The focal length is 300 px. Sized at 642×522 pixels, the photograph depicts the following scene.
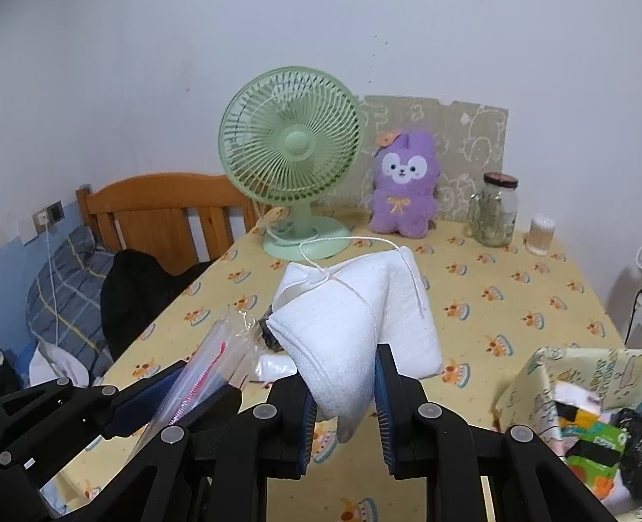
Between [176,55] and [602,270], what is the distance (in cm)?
131.3

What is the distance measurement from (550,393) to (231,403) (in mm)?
198

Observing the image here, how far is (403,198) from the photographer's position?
0.560 metres

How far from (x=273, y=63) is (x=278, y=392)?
721 mm

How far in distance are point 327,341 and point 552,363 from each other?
198 millimetres

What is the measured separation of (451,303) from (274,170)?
31.4cm

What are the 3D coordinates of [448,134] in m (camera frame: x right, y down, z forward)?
(0.267, -0.275, 0.568)

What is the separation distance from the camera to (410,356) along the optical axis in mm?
126

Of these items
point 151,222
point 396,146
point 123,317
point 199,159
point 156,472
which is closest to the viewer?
point 156,472

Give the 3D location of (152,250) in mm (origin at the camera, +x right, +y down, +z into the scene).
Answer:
(-606, -43, 969)

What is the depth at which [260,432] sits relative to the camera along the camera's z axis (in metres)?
0.069

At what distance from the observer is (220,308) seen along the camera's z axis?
424 mm

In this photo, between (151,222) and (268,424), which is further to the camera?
(151,222)

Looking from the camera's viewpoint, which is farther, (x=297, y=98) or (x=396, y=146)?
(x=396, y=146)

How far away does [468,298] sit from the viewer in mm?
403

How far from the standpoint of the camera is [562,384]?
6.53 inches

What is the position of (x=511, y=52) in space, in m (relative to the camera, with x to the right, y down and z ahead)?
(0.383, -0.447, 0.426)

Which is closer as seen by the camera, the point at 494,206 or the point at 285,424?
the point at 285,424

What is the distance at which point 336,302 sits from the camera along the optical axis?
0.365 ft

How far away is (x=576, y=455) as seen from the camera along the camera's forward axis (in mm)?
132

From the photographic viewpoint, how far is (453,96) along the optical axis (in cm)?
52.4

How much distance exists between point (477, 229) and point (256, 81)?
48.6 centimetres

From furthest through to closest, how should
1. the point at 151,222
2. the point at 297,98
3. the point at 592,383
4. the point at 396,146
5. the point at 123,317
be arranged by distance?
the point at 151,222
the point at 123,317
the point at 396,146
the point at 297,98
the point at 592,383
